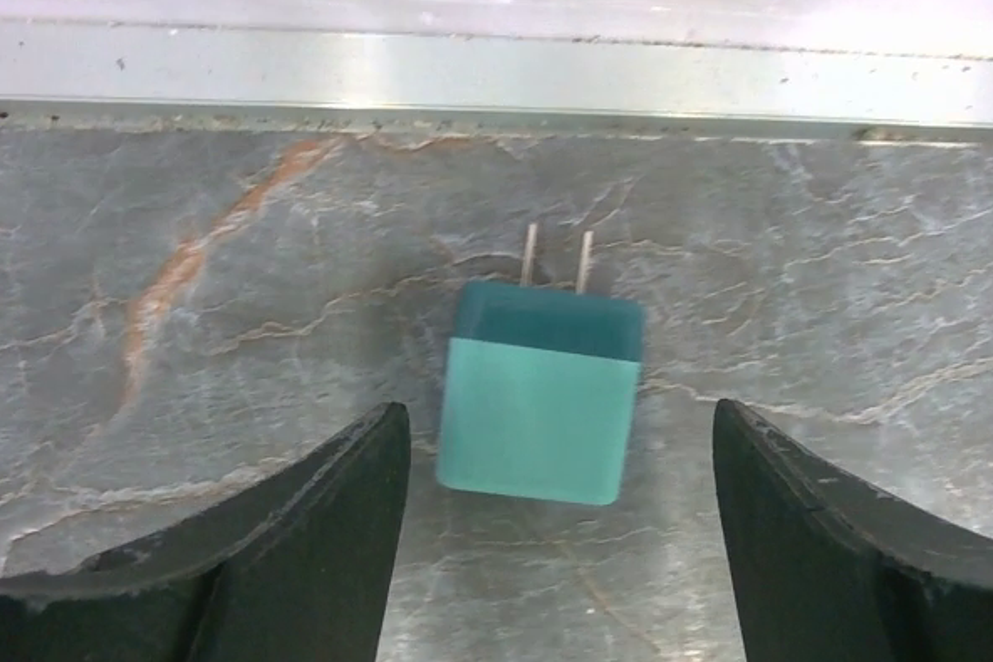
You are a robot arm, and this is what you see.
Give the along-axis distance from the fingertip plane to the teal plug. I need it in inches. Roughly 0.6 in.
